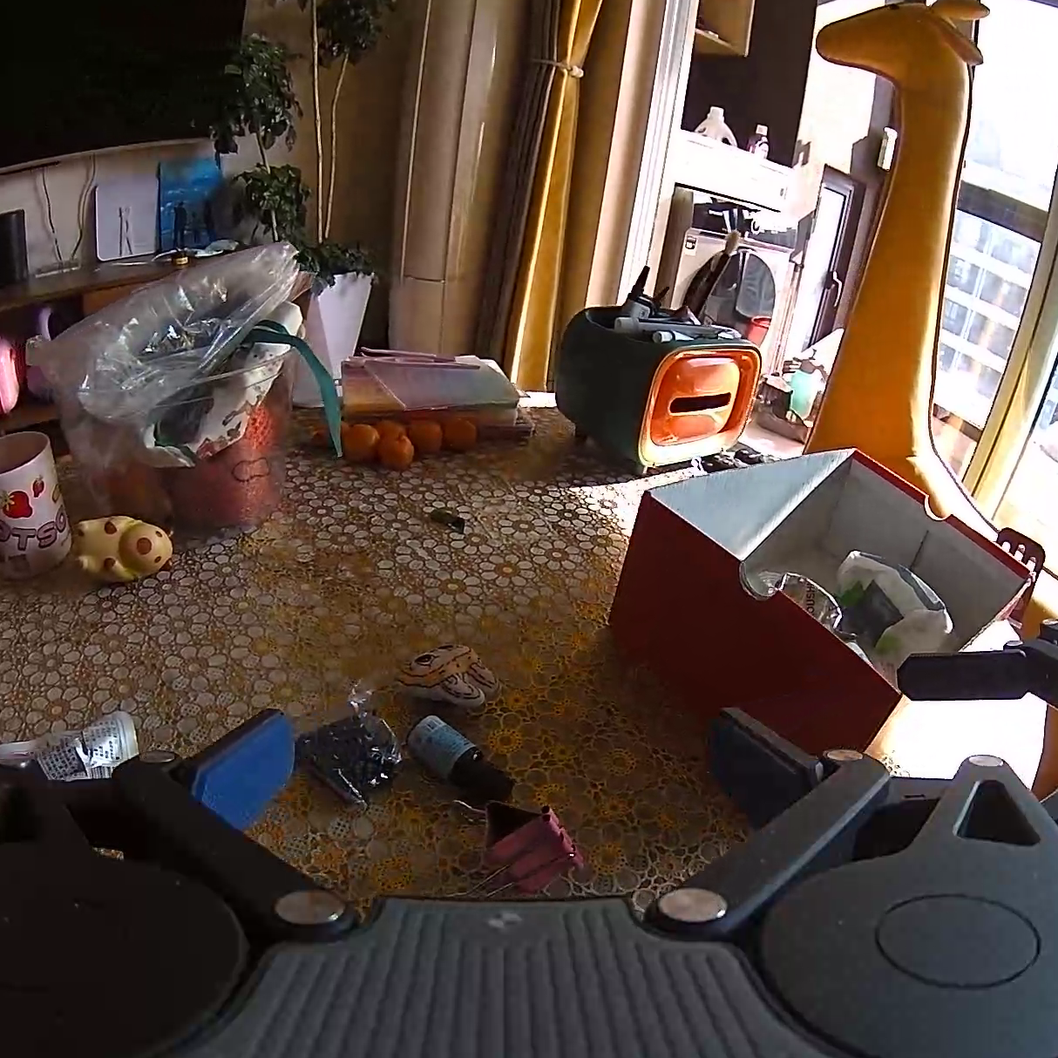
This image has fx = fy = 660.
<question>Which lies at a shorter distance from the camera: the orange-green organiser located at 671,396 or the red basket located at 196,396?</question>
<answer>Should be the red basket.</answer>
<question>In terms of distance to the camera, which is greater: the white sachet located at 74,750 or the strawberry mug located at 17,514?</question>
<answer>It's the strawberry mug.</answer>
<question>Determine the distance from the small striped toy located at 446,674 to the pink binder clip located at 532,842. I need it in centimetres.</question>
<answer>12.6 centimetres or so.</answer>
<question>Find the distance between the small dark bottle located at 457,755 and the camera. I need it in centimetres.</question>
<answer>The depth is 33.1 centimetres.</answer>
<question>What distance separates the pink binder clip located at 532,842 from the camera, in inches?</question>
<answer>Somewhere near 10.6 inches.</answer>
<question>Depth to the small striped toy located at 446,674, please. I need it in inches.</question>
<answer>14.6 inches from the camera.</answer>
